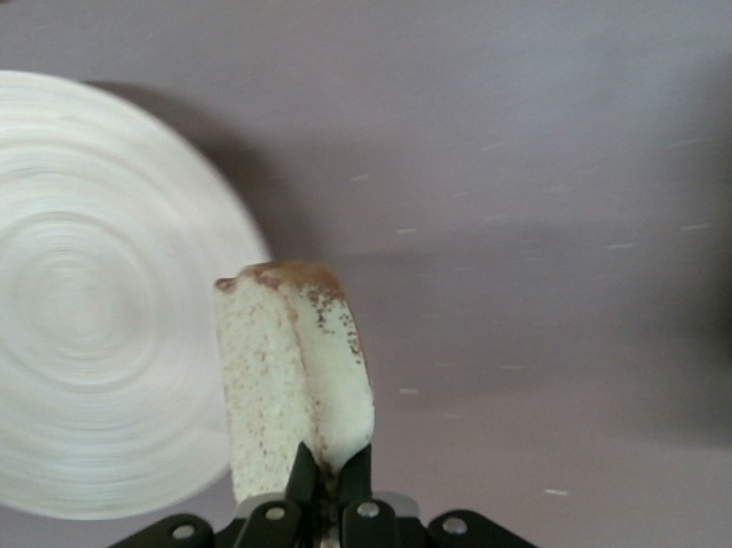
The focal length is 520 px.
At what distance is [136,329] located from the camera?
36.9 cm

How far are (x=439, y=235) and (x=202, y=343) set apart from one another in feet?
0.582

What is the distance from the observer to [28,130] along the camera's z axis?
31.4 centimetres

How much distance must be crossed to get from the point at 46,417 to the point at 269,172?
251 millimetres

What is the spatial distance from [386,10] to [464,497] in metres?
0.347

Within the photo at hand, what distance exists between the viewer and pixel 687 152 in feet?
1.041

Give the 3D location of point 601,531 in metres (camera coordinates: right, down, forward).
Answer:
(0.185, 0.202, 0.402)

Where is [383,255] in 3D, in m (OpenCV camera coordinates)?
(0.012, -0.012, 0.347)

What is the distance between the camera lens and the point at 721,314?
0.346 m

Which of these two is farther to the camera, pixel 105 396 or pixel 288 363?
pixel 105 396

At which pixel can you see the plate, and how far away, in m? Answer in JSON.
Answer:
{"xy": [57, 293], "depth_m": 0.361}

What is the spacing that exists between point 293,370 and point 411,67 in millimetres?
228

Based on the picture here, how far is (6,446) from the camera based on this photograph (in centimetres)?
38.8

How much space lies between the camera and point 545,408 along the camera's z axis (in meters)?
0.373

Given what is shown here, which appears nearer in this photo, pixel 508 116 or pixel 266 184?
pixel 508 116

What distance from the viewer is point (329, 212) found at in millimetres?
341

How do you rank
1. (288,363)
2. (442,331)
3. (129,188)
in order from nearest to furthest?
(288,363) < (129,188) < (442,331)

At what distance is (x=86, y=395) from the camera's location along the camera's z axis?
381 mm
